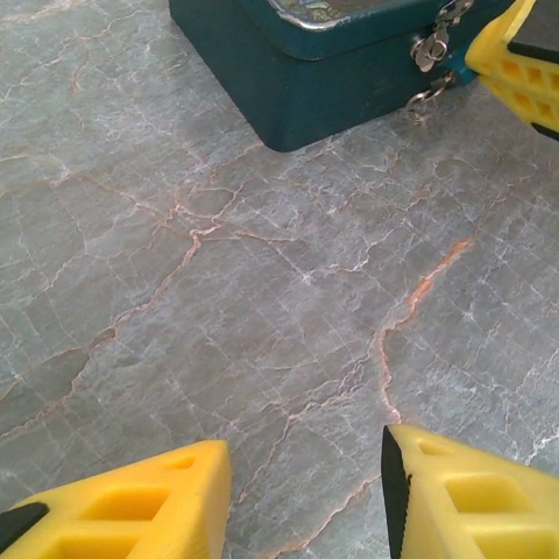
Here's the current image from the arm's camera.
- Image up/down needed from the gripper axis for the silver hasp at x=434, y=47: Up
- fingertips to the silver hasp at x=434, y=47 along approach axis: 177mm
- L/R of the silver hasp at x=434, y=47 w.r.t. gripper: Right
